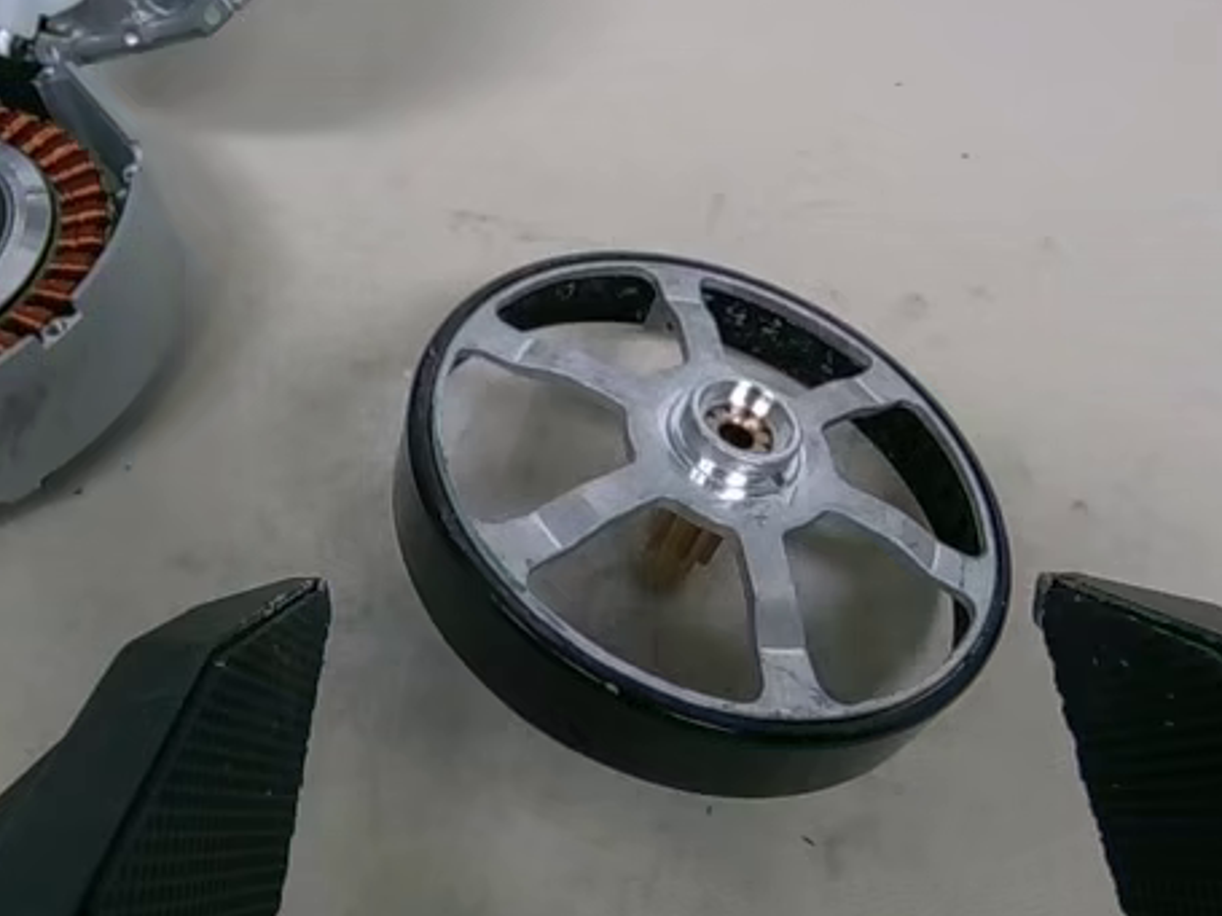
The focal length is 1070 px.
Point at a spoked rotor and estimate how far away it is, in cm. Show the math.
Position in the image: (702, 503)
Edge pixels: (407, 412), (991, 646)
Size in the image = sqrt((991 - 407)^2 + (646 - 412)^2) = 629 px
Real size ≈ 7.4 cm
Distance = focal length * real size / size in the image = 1070 * 7.4 / 629 = 12.6 cm
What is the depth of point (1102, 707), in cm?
9.2
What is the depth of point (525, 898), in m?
0.125
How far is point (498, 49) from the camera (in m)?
0.209
